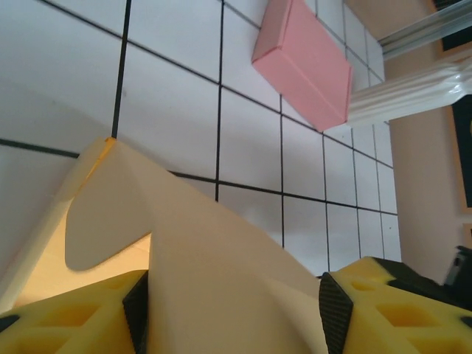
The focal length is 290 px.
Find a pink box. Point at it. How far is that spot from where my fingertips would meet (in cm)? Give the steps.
Where the fingertips would meet: at (238, 284), depth ≈ 9.4 cm
Pink box: at (297, 57), depth ≈ 32.8 cm
Forward = object depth - fingertip depth = 32.8 - 9.4 = 23.4 cm
Right of the fingertips ≈ 7.0 cm
Down from the fingertips ≈ -17.1 cm
Distance = sqrt(forward^2 + right^2 + down^2) = sqrt(23.4^2 + 7.0^2 + (-17.1)^2) = 29.8 cm
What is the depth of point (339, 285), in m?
0.08
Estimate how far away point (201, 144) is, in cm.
26.9
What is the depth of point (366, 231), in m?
0.49
